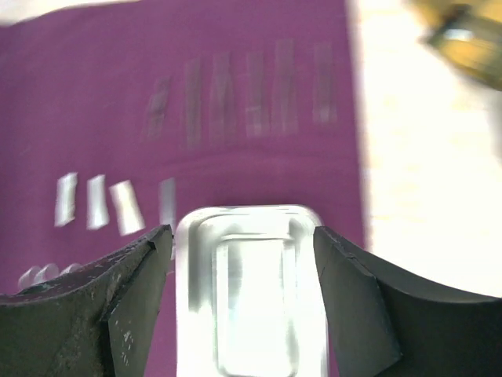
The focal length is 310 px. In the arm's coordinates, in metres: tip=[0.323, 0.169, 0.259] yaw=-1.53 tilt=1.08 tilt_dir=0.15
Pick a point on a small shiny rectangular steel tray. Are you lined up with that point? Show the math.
Small shiny rectangular steel tray: pixel (252, 316)
Going straight down, the gripper lands at: (284, 244)
Offset right in the image: about -0.042 m
Offset up in the image: about -0.087 m
Image right, in the arm's axes = (cos(yaw), sin(yaw)) = (cos(-1.53), sin(-1.53)) = (0.041, -0.999)
Image up, in the arm's axes = (-sin(yaw), cos(yaw)) = (0.999, 0.041)
Move = offset right * image right + offset up * image up = -0.042 * (0.041, -0.999) + (-0.087) * (0.999, 0.041) = (-0.089, 0.038) m
Target = tip + move = (0.323, 0.169) + (-0.089, 0.038) = (0.234, 0.207) m
Length of the move = sqrt((-0.089)^2 + 0.038^2) = 0.097 m
Lined up (within 0.02 m)? 0.097 >= 0.02, so no
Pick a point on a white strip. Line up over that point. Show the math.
White strip: pixel (129, 217)
Going straight down, the gripper lands at: (284, 244)
Offset right in the image: about -0.212 m
Offset up in the image: about 0.035 m
Image right, in the arm's axes = (cos(yaw), sin(yaw)) = (cos(-1.53), sin(-1.53)) = (0.041, -0.999)
Image up, in the arm's axes = (-sin(yaw), cos(yaw)) = (0.999, 0.041)
Move = offset right * image right + offset up * image up = -0.212 * (0.041, -0.999) + 0.035 * (0.999, 0.041) = (0.026, 0.213) m
Target = tip + move = (0.323, 0.169) + (0.026, 0.213) = (0.349, 0.382) m
Length of the move = sqrt(0.026^2 + 0.213^2) = 0.215 m
Lined up before moving (within 0.02 m)? 0.215 >= 0.02, so no
